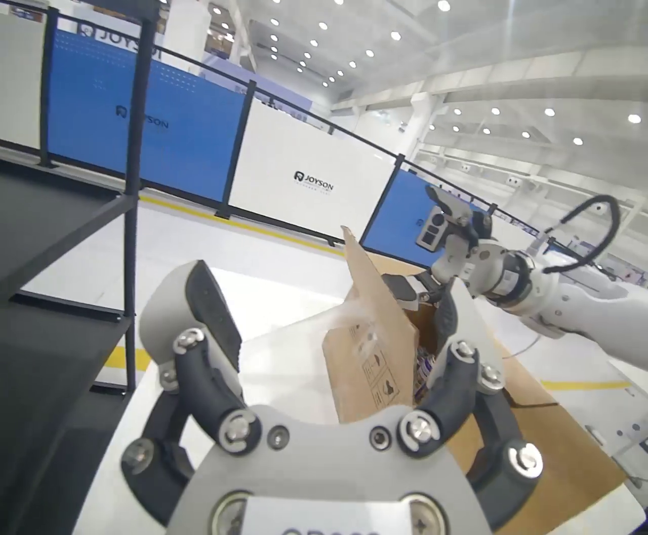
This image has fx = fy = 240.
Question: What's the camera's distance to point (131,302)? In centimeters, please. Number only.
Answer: 62.0

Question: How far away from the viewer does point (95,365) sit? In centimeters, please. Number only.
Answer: 51.7

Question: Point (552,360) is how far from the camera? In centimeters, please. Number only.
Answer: 253.1

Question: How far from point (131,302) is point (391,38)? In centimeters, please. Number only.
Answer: 722.7

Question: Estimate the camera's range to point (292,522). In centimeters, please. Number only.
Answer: 4.4

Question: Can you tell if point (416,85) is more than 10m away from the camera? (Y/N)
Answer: N

